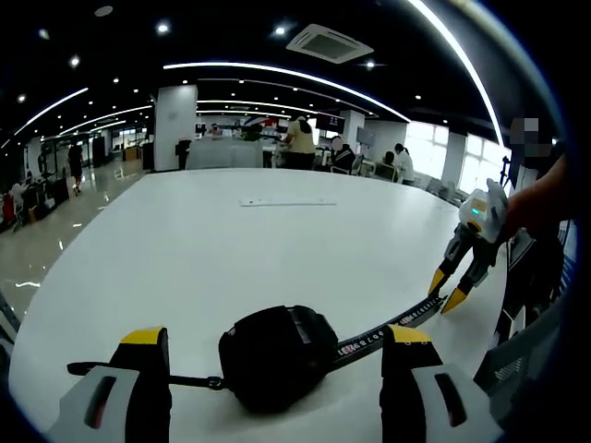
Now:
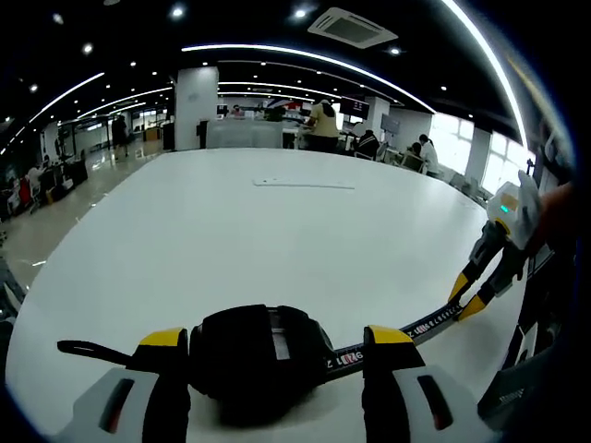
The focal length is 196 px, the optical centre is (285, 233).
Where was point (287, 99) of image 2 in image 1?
[264, 116]
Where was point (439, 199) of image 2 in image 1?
[416, 206]
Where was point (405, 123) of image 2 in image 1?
[380, 134]
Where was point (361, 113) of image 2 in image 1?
[337, 128]
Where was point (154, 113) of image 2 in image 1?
[134, 131]
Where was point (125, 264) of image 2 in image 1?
[123, 284]
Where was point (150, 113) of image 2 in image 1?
[129, 132]
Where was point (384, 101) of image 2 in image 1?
[359, 115]
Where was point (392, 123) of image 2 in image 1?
[368, 135]
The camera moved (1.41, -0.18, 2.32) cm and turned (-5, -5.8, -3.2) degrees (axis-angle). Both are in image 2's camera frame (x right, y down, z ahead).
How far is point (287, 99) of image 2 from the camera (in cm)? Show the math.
In image 1: (264, 116)
Lens distortion: too large to triangulate
Depth by eye ~ 505.6 cm
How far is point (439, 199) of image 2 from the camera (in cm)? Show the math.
In image 1: (416, 206)
Lens distortion: too large to triangulate
Depth by eye ~ 60.4 cm
